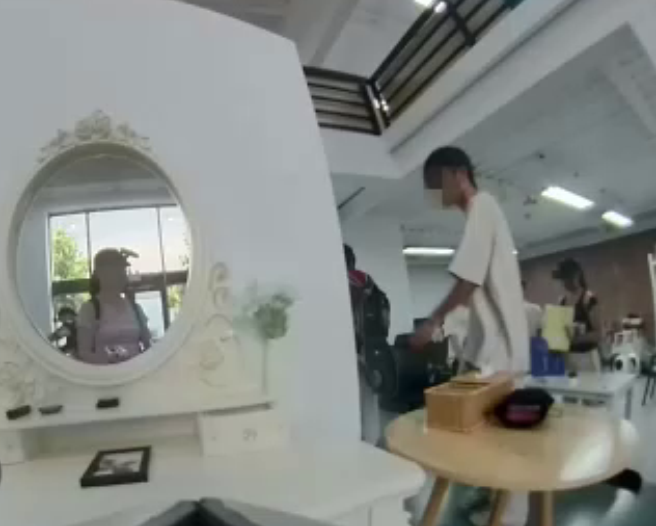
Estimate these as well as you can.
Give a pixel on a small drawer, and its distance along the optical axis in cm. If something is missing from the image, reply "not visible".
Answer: x=241, y=427, 49.8 cm
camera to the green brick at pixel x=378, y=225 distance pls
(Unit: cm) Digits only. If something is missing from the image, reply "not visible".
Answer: not visible
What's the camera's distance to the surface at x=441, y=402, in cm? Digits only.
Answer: 76.2
